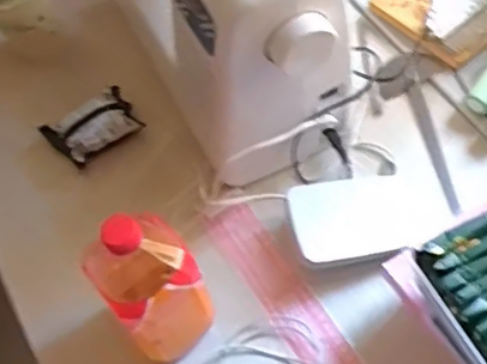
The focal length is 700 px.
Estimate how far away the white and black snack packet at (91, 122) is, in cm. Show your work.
Endpoints: (57, 151), (130, 102)
Real size: about 10.9 cm
Size in pixels = sqrt((130 - 57)^2 + (151 - 102)^2) = 88 px
Depth = focal length * real size / size in pixels = 700 * 10.9 / 88 = 86.7 cm
